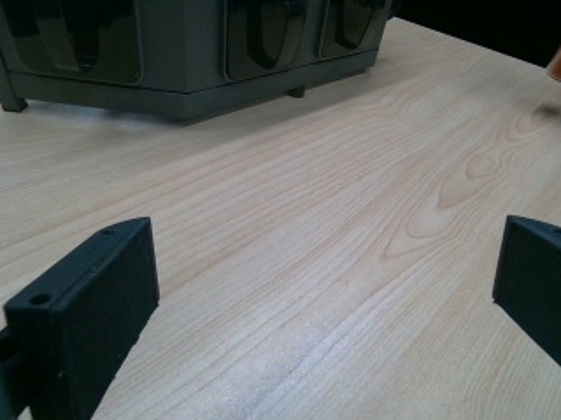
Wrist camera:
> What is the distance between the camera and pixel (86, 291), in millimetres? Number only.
64
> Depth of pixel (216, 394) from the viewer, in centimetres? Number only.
12.9
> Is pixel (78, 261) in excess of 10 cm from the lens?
No.
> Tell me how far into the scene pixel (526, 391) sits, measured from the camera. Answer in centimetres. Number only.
14.3
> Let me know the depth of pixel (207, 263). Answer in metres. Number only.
0.173
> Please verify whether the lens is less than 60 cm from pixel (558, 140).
Yes.
